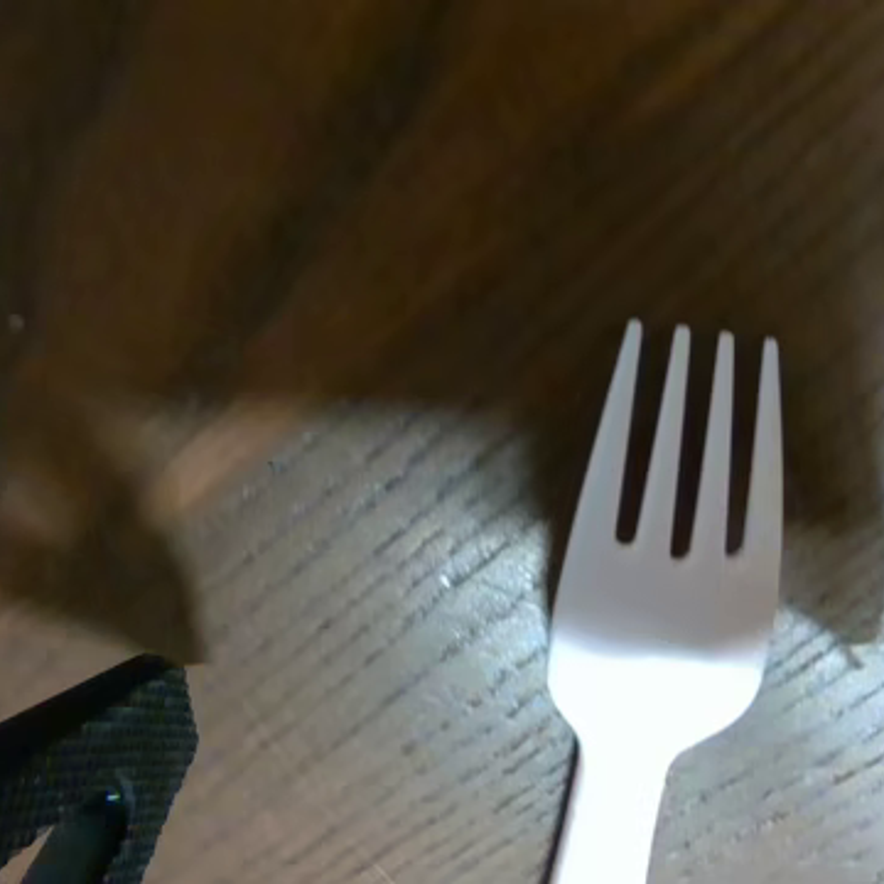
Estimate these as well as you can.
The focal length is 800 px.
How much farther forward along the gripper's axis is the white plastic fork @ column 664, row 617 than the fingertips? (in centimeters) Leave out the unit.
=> 1
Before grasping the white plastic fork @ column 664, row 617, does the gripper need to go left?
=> No.
